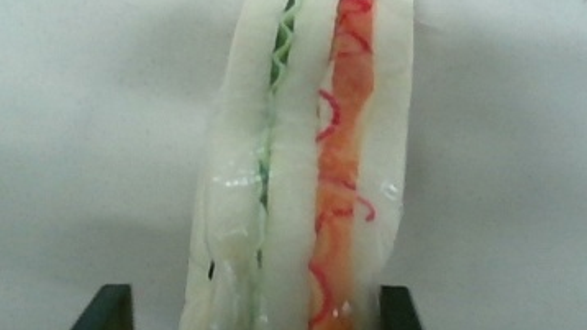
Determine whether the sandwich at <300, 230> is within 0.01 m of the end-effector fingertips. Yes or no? no
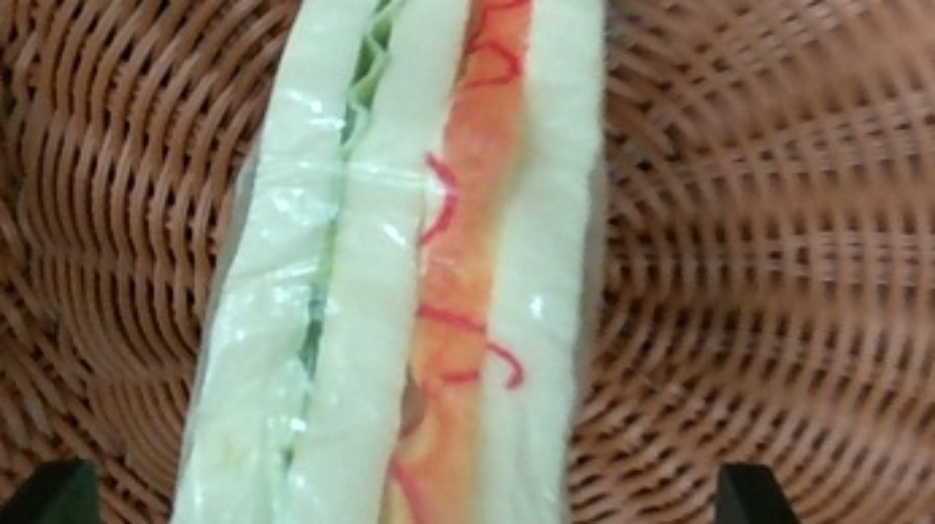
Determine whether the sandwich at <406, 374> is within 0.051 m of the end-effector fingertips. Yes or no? yes
